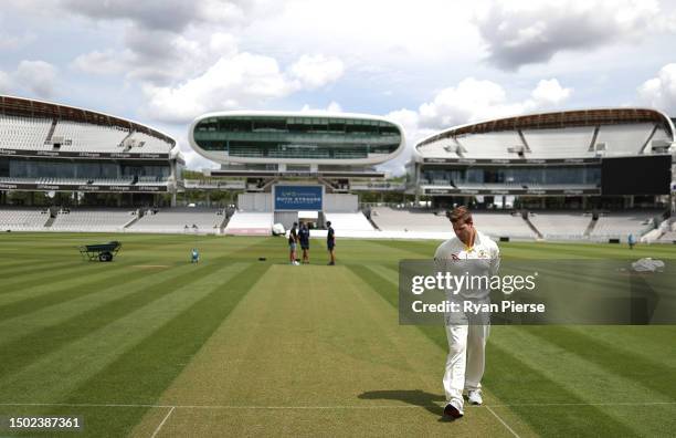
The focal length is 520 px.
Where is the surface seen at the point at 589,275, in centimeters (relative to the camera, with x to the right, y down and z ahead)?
(840, 190, 1728)

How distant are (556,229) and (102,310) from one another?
227 ft

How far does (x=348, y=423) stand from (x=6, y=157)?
8795 centimetres

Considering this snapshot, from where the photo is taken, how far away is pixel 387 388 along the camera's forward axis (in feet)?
21.8

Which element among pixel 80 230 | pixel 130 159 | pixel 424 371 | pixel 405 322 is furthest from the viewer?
pixel 130 159

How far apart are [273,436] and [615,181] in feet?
239

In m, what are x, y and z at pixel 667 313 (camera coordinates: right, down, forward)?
(7.66, 2.19, 12.02)

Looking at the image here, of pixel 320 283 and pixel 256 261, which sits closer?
pixel 320 283

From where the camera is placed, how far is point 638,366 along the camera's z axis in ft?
25.0

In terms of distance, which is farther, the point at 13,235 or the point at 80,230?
the point at 80,230

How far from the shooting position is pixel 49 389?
6297 millimetres

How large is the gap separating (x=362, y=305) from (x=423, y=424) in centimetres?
732

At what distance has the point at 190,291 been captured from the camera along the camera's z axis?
1460cm

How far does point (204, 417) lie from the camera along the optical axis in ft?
18.2

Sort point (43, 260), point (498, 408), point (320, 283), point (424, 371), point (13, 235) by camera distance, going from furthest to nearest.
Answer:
1. point (13, 235)
2. point (43, 260)
3. point (320, 283)
4. point (424, 371)
5. point (498, 408)

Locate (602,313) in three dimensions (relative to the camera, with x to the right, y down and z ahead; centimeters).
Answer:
(592, 211, 1157)

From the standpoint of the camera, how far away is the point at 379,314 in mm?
11680

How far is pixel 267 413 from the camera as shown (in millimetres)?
5707

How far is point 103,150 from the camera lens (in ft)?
262

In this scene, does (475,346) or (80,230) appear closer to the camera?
(475,346)

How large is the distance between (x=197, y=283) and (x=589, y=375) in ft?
39.7

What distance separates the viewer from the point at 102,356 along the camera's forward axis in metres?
7.79

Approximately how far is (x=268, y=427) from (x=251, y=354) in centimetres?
290
